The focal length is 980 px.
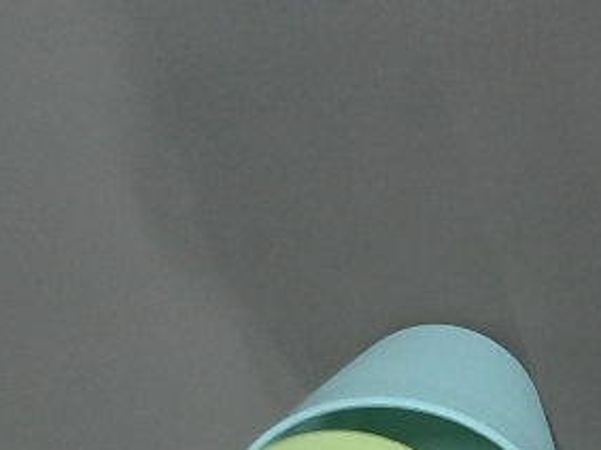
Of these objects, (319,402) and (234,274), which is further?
(234,274)

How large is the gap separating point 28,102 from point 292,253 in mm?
89

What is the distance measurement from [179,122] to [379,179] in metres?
0.060

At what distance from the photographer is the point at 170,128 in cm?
28.7

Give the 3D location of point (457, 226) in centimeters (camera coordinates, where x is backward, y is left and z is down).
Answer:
(-27.2, -4.4, 0.0)

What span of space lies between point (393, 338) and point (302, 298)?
1.29 inches

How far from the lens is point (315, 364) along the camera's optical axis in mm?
290

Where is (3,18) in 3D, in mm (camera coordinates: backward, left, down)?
(-293, 85, -60)

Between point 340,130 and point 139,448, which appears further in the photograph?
point 139,448

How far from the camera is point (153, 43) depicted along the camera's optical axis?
0.930 feet

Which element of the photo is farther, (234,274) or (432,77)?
(234,274)

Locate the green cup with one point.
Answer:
(453, 389)

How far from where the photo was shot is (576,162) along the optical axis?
260 millimetres

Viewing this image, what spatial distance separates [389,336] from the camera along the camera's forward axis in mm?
283

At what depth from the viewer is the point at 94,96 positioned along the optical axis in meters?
0.291

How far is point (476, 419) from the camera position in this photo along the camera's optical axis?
0.197 metres

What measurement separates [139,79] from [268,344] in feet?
0.280

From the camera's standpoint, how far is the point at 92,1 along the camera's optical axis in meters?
0.286
